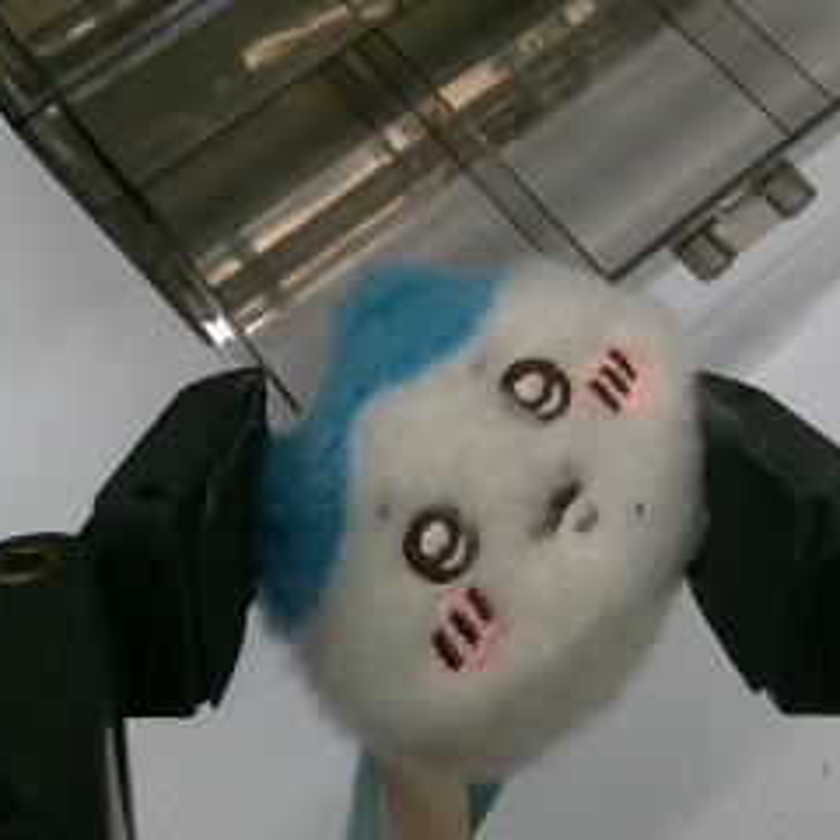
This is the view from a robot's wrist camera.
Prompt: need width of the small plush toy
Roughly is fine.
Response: roughly 5 centimetres

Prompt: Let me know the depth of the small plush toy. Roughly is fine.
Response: roughly 7 centimetres

